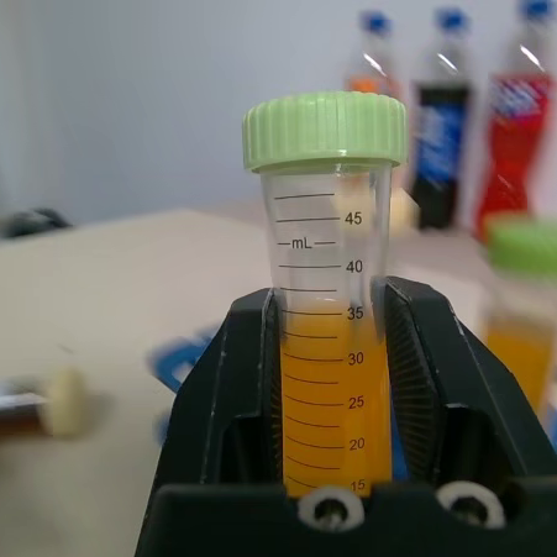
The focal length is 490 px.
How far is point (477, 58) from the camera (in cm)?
54.4
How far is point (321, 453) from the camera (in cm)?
10.7
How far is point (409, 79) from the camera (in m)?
0.60
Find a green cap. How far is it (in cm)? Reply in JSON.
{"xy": [341, 126], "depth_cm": 8.5}
